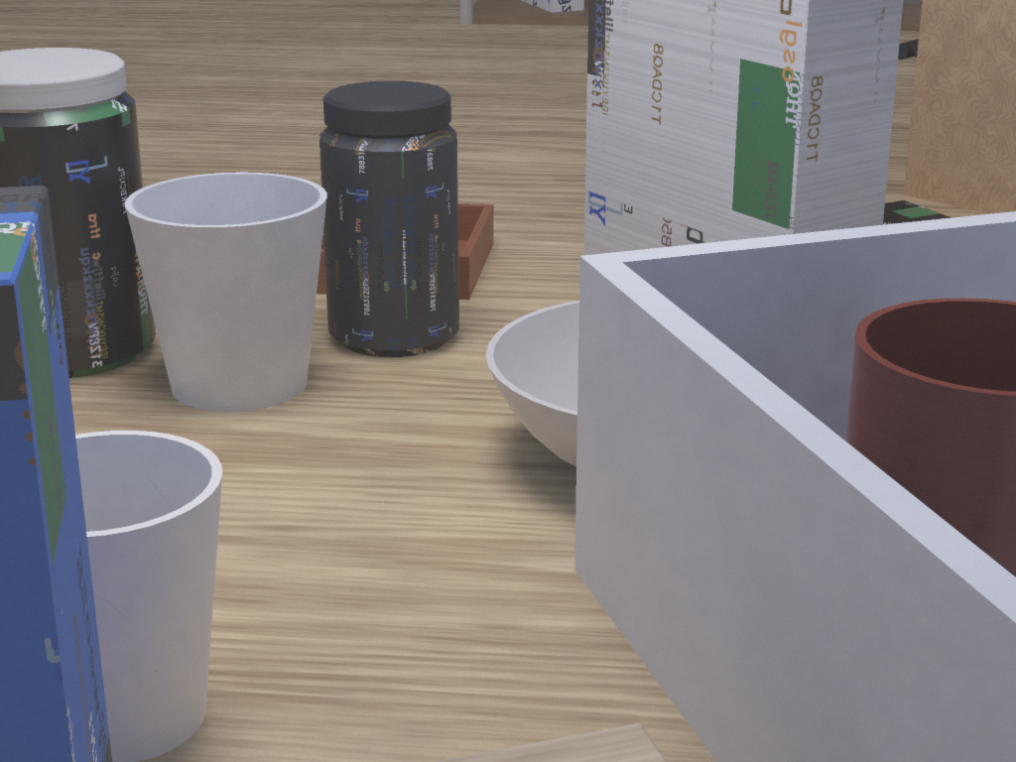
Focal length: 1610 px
I'd like the distance from the camera to the cup at (231, 283). Tell me briefly. -> 689 mm, roughly.
I'd like the distance from the camera to the point at (985, 563). Answer in a sentence. -> I'd estimate 345 mm.
Distance of the jar at (390, 217) from camera < 590 mm? Reply YES or NO. -> NO
Relative to the camera, is the point at (843, 383) farther off than the point at (78, 400)? Reply YES or NO. -> NO
I want the one farther from the camera, the point at (444, 63) or the point at (708, 431). Answer in a sentence. -> It's the point at (444, 63).
The point at (176, 491) — depth? Tell me briefly. -> 500 mm or so.
Depth estimate for the point at (597, 393), please. Tell me briefly. -> 541 mm or so.
